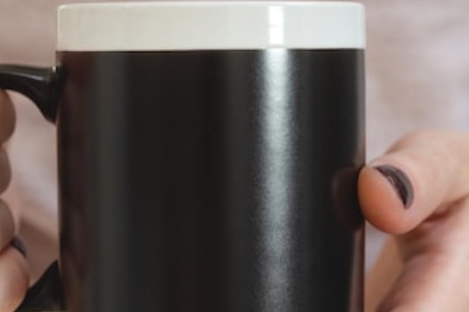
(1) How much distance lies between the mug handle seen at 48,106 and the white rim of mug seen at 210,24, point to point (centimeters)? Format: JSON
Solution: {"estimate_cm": 6.0}
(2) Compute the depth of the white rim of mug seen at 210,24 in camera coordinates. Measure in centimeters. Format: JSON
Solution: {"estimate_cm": 45.3}
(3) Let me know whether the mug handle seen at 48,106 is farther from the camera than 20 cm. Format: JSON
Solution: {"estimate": true}
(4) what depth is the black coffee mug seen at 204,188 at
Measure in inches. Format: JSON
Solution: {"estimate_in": 18.0}
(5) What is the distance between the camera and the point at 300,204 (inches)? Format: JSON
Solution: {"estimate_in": 18.3}
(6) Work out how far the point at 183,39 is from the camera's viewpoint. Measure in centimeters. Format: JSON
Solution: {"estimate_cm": 45.4}
